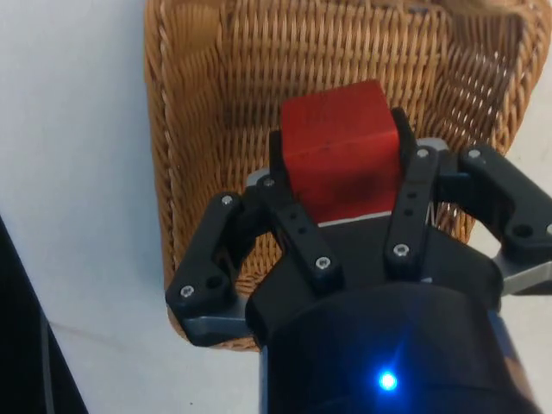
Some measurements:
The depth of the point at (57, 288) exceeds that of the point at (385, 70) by 15.2 cm.
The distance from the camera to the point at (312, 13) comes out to 29.8 cm.
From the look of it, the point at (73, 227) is 42.3 cm from the camera.
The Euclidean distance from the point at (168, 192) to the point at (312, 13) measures 13.3 cm.
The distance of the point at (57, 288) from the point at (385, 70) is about 34.1 cm.
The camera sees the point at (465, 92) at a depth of 30.5 cm.
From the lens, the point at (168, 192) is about 31.7 cm away.
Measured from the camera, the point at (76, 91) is 34.3 cm away.
